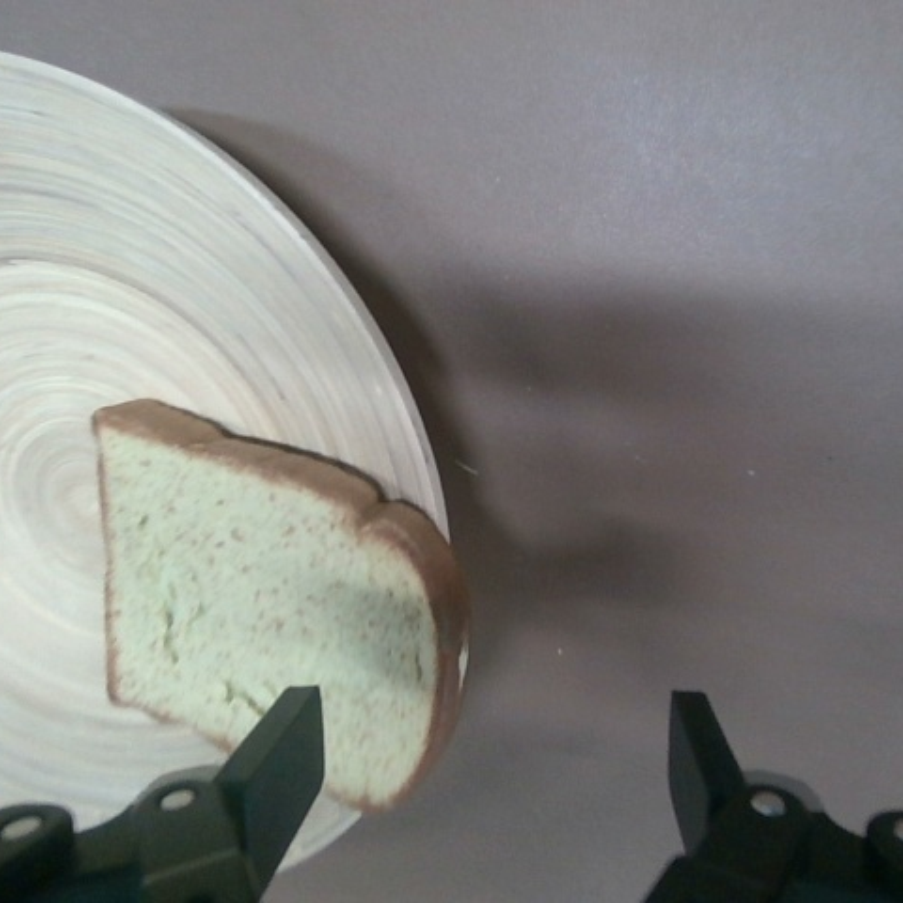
Along the gripper's pointing direction, how far is the fingertip plane from the bread at pixel (x=264, y=569), in cm?
7
How much more forward travel do the fingers need to be level with the plate at pixel (x=121, y=264), in cm?
9
To line the hand up with the plate at pixel (x=121, y=264), how far left or right, and how far up or down, in cm? Positive means right and down.
-13, -11
So is the bread at pixel (x=264, y=569) left of the fingers, or right of them?
left
